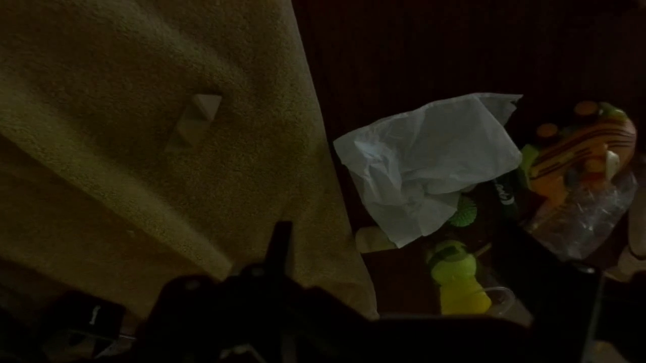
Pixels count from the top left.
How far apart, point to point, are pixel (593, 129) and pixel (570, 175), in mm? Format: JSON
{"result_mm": 52}

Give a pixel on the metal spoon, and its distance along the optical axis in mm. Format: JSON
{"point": null, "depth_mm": null}

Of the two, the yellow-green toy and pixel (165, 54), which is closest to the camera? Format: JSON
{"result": "pixel (165, 54)"}

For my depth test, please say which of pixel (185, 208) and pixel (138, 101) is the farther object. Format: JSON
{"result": "pixel (185, 208)"}

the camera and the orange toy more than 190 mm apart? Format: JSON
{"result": true}

